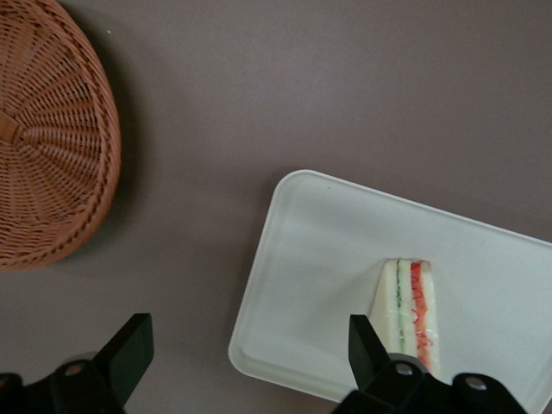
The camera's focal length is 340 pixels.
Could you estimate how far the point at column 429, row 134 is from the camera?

0.334 meters.

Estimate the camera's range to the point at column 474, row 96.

Maybe 0.321 meters.

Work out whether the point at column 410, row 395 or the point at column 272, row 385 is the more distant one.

I think the point at column 272, row 385.

